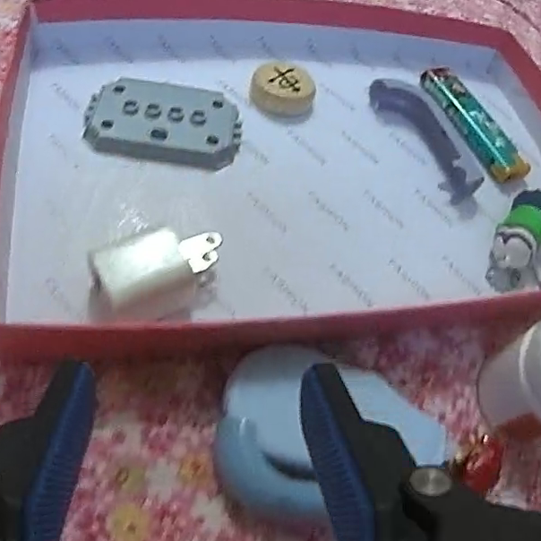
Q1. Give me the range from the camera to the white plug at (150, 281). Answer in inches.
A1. Its depth is about 6.7 inches.

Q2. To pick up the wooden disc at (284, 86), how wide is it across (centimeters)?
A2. Around 3.1 centimeters across.

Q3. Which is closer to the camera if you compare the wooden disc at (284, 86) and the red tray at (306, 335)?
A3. That would be the red tray.

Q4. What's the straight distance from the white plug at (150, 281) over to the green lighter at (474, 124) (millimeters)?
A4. Roughly 194 millimeters.

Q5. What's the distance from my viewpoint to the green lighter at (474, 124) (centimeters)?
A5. It's 25.5 centimeters away.

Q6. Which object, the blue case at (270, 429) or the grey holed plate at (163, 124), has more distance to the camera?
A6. The grey holed plate lies farther out.

